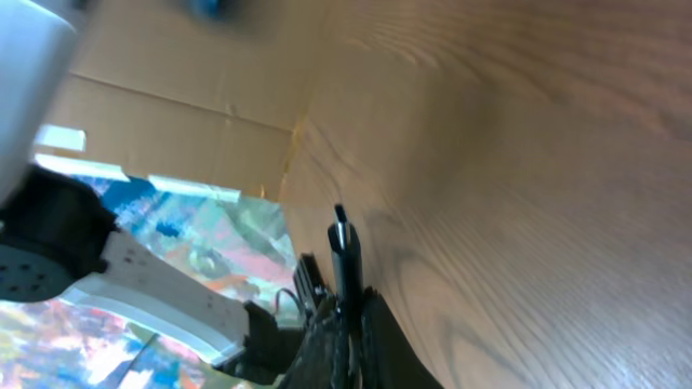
**Distance from camera to point (94, 124): does it exceed 500 millimetres? True or false?**
true

**Let me know the depth of point (351, 271). (in millimetres) Number only.**
85

**I'd like to know which is nearer the camera: point (226, 91) or point (421, 108).**
point (421, 108)

